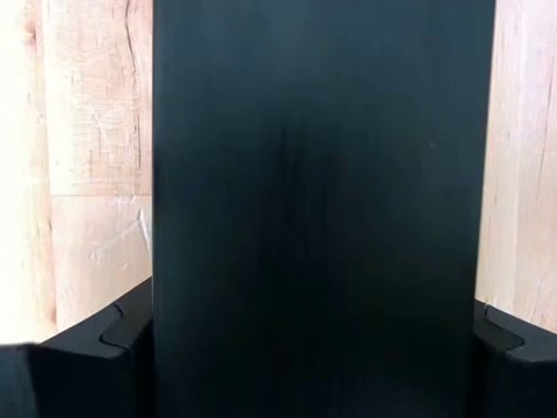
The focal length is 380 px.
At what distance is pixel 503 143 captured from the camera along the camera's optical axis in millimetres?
89

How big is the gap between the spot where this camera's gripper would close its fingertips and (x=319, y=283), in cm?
4.9

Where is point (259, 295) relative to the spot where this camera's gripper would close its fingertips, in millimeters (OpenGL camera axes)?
(-7, 6, 48)

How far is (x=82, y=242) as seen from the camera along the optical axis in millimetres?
86

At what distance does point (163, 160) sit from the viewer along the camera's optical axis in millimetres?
59

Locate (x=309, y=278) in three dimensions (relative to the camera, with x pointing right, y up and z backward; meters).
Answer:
(0.005, -0.011, -0.061)

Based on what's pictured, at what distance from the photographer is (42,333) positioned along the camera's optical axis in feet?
0.288

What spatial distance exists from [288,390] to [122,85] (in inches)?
2.84

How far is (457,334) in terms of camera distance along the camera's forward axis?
0.209 ft

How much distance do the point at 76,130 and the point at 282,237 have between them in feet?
0.187

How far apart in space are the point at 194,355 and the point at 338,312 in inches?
0.98

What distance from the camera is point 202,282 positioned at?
0.061 meters

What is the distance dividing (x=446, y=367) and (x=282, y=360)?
2.8 cm

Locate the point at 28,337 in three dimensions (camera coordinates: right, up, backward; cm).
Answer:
(-6.1, -3.1, -8.7)

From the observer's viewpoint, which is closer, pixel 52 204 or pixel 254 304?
pixel 254 304

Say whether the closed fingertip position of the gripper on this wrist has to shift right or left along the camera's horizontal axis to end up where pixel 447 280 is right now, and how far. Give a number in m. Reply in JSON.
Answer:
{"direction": "right", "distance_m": 0.024}

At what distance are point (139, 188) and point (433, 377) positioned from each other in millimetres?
70

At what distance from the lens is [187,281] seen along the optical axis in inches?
2.39

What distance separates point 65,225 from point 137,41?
0.046 m

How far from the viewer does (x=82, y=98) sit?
8.3 cm

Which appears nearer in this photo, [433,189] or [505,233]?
[433,189]

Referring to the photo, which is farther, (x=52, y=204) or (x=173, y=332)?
(x=52, y=204)

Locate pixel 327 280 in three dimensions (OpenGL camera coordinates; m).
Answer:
(0.008, -0.012, -0.062)

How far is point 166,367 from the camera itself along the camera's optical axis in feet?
0.203
